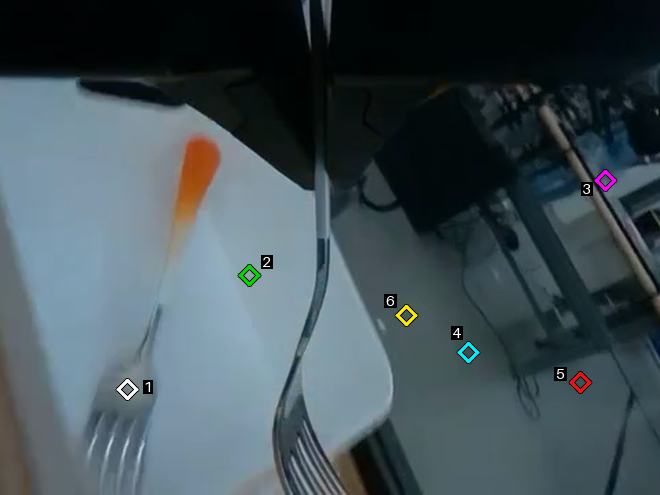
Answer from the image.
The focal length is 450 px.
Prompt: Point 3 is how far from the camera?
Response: 2.36 m

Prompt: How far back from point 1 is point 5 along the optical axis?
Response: 2.83 m

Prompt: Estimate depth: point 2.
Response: 0.28 m

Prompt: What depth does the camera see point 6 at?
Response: 1.96 m

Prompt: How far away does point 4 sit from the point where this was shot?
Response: 2.19 m

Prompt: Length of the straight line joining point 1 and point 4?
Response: 2.17 m

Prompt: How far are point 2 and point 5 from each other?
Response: 3.45 m

